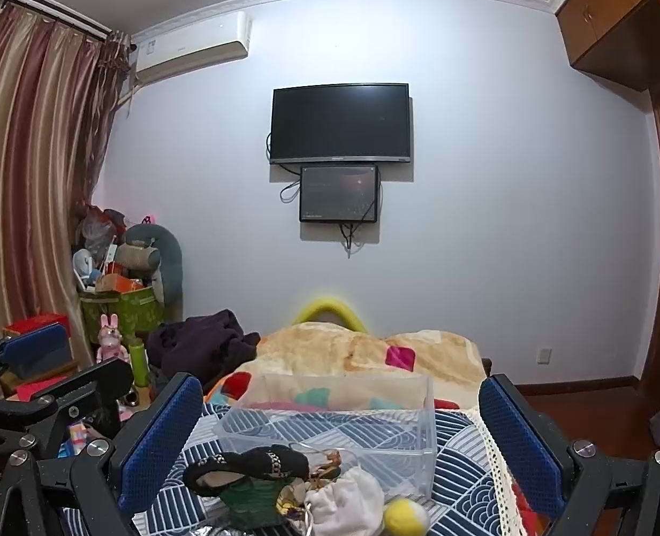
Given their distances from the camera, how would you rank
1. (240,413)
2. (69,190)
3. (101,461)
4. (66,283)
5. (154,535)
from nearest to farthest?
(101,461) < (154,535) < (240,413) < (66,283) < (69,190)

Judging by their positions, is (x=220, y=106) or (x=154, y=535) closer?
(x=154, y=535)

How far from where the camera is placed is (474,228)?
62.11 inches

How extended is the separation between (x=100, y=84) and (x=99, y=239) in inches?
43.67

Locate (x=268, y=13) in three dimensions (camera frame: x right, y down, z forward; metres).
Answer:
(-0.403, -1.642, 1.634)

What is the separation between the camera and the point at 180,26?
168.8cm

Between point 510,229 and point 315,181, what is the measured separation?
1046 millimetres

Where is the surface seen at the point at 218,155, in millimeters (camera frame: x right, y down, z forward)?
(-648, -659, 1770)

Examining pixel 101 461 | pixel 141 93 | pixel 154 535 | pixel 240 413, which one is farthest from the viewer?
pixel 141 93

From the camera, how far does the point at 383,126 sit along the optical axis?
1533mm

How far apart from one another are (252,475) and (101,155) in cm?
243.9

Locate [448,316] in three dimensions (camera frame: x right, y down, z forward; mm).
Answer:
(624, 250, 1647)

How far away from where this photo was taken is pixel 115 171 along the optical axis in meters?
1.91

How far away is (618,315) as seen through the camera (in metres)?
1.45

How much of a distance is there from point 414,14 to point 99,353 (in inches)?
92.23

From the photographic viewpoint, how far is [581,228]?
146.0 centimetres

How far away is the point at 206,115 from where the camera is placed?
1.76 metres

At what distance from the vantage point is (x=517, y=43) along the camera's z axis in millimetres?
1403

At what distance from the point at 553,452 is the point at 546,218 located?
1.84 meters

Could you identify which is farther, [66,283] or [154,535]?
[66,283]

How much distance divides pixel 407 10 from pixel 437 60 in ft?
1.36

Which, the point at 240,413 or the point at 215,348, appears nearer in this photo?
the point at 240,413

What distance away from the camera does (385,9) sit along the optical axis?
1519mm
